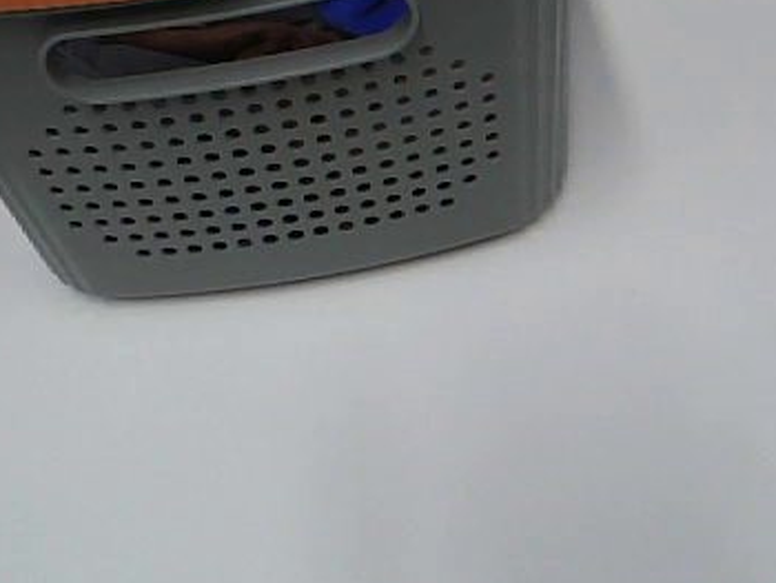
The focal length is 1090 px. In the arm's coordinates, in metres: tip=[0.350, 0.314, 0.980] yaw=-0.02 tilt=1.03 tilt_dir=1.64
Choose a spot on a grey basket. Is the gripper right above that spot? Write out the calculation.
Grey basket: at (293, 180)
Going straight down, the gripper lands: below the picture
Gap right in the picture ≈ -0.059 m
Gap up in the picture ≈ 0.220 m
Picture right, in the arm's axes = (cos(yaw), sin(yaw)) = (cos(-0.02), sin(-0.02)) = (1.000, -0.020)
Picture up, in the arm's axes = (-sin(yaw), cos(yaw)) = (0.020, 1.000)
Move = gap right × picture right + gap up × picture up = -0.059 × (1.000, -0.020) + 0.220 × (0.020, 1.000) = (-0.055, 0.221) m
Goal = tip + move = (0.350, 0.314) + (-0.055, 0.221) = (0.295, 0.535) m
Distance to move = √((-0.055)² + 0.221²) = 0.228 m
Lined up (within 0.02 m)? 0.228 ≥ 0.02, so no
